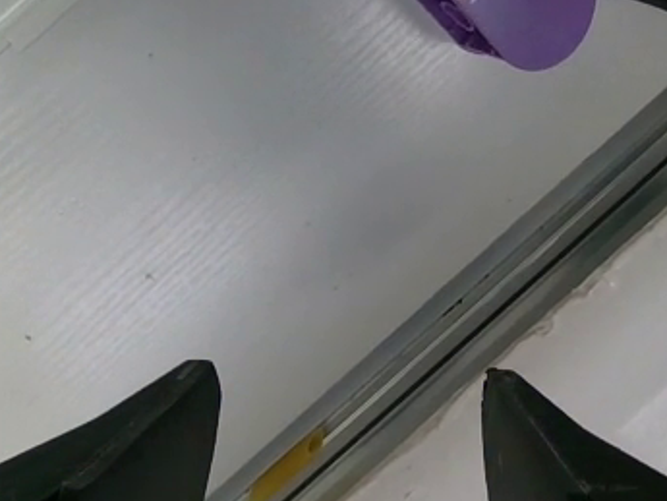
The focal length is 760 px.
pixel (292, 60) distance from viewpoint: 24.1 centimetres
which nearer pixel (82, 438) or pixel (530, 91): Pixel (82, 438)
pixel (287, 416) farther than pixel (84, 281) by: 5.0 centimetres
pixel (267, 202) range from camera: 25.7 centimetres
real distance pixel (292, 60) to pixel (82, 438): 16.3 centimetres
pixel (652, 209) z-depth: 31.5 centimetres
3D dist pixel (84, 281) to pixel (267, 202): 6.4 centimetres
